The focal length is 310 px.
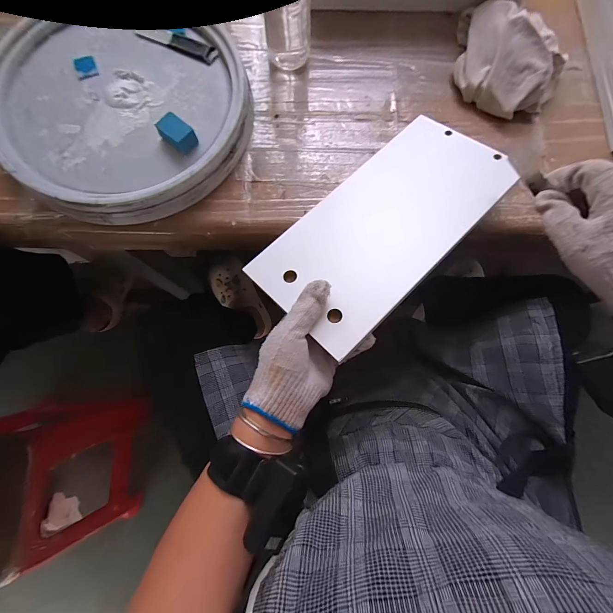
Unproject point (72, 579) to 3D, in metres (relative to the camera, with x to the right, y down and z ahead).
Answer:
(-1.005, 1.171, 1.322)

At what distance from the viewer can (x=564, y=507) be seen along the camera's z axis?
0.346m

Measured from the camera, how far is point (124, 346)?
1.042 m

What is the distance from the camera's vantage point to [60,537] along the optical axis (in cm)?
70.4

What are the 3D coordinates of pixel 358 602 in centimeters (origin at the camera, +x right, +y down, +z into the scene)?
(2.6, 14.7, 15.3)

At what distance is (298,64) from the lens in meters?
0.409

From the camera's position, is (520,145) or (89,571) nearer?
(520,145)

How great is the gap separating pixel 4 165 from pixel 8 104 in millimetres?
92

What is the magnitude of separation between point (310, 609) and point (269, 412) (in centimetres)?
13.2

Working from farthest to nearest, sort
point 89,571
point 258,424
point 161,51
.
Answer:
point 89,571, point 161,51, point 258,424

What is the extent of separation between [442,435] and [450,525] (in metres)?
0.193

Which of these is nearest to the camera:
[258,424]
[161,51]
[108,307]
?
[258,424]

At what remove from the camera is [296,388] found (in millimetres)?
278

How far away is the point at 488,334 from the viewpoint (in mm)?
453

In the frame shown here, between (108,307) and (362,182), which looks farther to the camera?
(108,307)

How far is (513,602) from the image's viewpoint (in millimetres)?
141

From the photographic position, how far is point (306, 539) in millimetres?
194

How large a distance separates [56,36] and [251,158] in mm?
277

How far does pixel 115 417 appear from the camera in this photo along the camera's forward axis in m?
1.024

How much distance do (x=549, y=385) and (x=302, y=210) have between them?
0.382m

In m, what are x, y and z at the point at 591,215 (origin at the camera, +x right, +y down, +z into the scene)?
(0.240, -0.077, 0.260)

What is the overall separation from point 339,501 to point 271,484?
0.177 feet

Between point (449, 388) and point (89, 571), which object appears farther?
point (89, 571)
